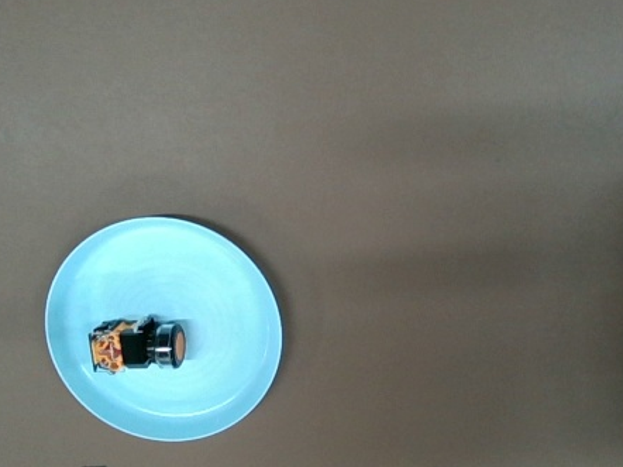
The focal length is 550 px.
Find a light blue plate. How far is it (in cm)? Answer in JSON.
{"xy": [167, 268], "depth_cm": 42.3}
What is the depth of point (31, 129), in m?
0.401
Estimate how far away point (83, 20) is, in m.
0.379
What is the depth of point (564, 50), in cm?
37.9
